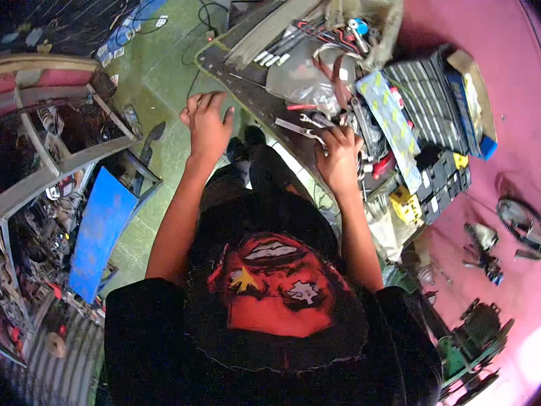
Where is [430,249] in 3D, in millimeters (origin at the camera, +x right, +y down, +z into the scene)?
(1293, 381, 1297)

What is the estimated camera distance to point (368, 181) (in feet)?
1.964

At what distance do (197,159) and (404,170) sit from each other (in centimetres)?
53.4

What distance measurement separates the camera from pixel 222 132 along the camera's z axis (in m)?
0.363

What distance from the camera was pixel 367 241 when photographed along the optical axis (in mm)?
376

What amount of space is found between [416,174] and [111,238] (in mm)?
1365

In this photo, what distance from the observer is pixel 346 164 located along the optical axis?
361 millimetres

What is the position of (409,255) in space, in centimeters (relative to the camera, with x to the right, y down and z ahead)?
(103.0, 39.3, 126.2)

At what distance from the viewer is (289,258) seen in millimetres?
327

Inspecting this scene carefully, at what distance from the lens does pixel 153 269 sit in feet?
0.991

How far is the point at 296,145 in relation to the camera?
514 millimetres

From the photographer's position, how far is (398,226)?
70.7 centimetres

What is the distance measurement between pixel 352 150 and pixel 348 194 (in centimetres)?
8.5

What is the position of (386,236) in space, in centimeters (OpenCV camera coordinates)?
(40.2, 11.5, 63.8)

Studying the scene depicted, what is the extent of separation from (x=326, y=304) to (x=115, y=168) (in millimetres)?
1487

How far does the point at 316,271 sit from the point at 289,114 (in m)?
0.515

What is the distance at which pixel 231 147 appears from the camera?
124.5 cm

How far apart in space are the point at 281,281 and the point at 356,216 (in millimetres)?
191
